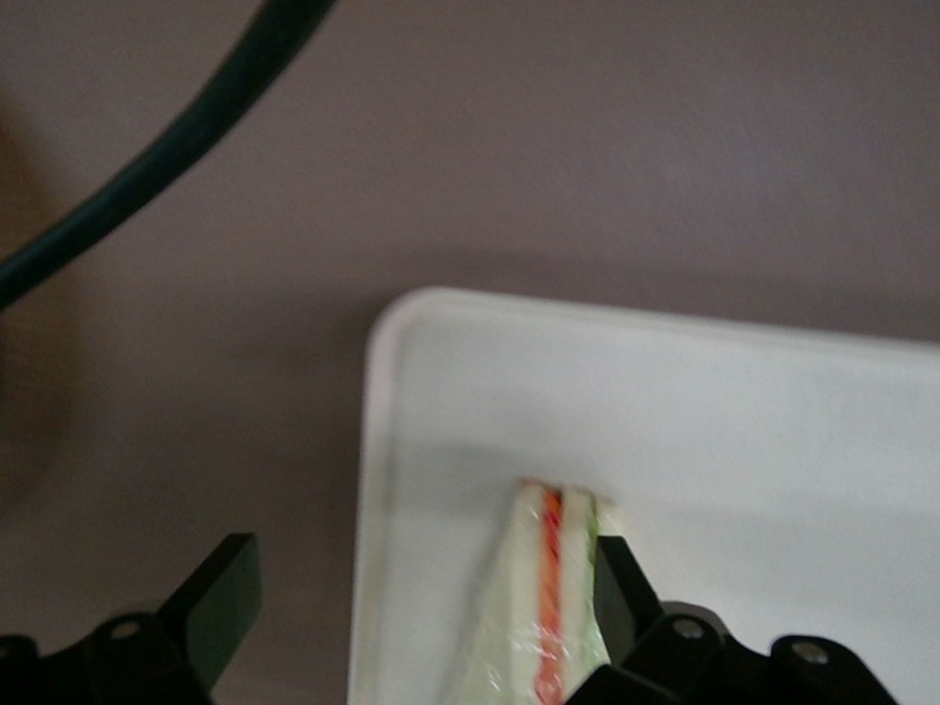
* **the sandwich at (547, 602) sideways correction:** 4.7 cm to the right.
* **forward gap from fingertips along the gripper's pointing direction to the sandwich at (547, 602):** 9.4 cm.
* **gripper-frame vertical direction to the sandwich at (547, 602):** Down.
